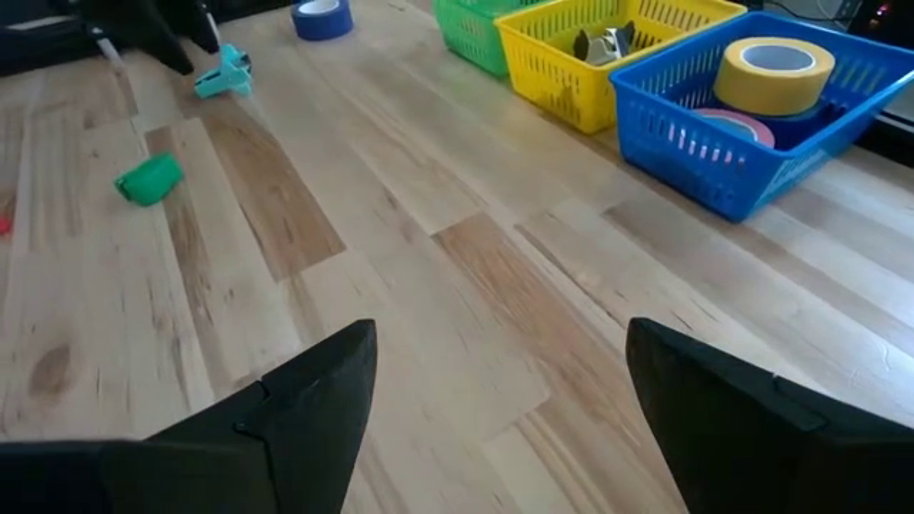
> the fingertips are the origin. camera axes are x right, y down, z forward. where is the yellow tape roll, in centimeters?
(18.8, -13.9, 18.2)
